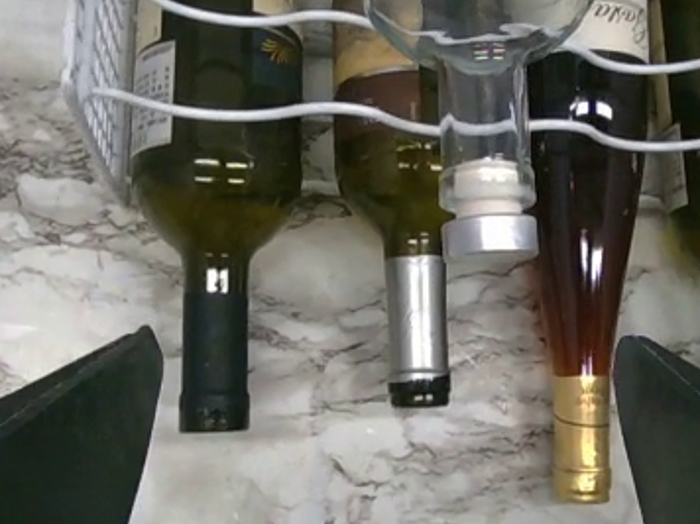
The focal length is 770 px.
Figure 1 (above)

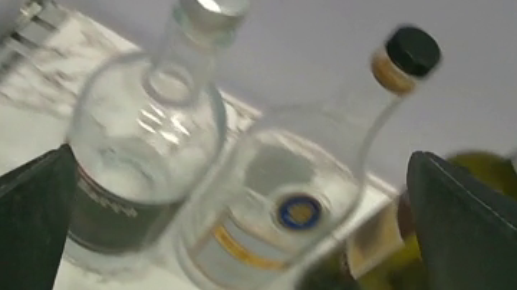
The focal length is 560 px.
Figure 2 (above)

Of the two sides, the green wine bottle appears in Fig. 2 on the right.
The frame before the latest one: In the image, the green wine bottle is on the left.
